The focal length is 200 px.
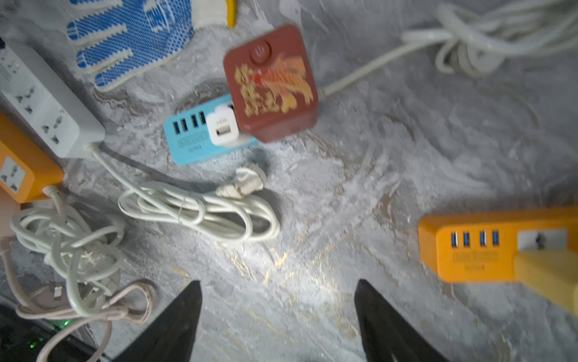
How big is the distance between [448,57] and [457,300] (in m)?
0.231

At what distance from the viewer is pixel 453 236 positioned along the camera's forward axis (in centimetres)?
18.0

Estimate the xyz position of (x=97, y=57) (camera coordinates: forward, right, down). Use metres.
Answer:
(0.245, -0.223, -0.136)

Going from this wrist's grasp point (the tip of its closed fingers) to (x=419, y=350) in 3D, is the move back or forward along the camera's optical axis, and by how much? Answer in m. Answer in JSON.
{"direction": "back", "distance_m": 0.038}

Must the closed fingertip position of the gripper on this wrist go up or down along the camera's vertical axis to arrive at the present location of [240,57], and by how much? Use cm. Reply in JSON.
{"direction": "up", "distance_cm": 12.8}

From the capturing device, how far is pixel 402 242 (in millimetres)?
217

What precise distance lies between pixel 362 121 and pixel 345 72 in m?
0.050

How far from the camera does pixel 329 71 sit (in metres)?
0.213

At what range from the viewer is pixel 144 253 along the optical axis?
0.260 meters

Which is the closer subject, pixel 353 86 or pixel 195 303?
pixel 195 303

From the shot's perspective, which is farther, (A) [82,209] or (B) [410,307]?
(A) [82,209]

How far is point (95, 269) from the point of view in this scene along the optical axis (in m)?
0.215

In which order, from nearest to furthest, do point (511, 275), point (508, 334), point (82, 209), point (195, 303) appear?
point (195, 303) → point (511, 275) → point (508, 334) → point (82, 209)

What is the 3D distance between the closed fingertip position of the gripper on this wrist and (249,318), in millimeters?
192

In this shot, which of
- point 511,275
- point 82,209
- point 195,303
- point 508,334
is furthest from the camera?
point 82,209

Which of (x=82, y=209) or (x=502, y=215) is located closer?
(x=502, y=215)

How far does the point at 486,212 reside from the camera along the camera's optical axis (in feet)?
0.661

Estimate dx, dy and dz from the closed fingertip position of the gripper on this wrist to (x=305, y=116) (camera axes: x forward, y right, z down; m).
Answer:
(0.048, 0.016, -0.091)

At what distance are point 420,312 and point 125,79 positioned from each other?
41.9cm

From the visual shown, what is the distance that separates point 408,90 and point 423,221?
12.5 centimetres

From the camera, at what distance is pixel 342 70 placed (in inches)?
8.32

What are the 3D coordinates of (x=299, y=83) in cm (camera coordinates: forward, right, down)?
(13.5, 1.3, -5.9)

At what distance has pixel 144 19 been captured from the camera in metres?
0.231

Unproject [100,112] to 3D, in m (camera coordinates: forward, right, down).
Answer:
(0.253, -0.227, -0.076)

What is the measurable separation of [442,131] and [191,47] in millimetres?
283

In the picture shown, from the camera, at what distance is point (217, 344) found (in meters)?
0.257

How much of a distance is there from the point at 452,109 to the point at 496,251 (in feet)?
0.413
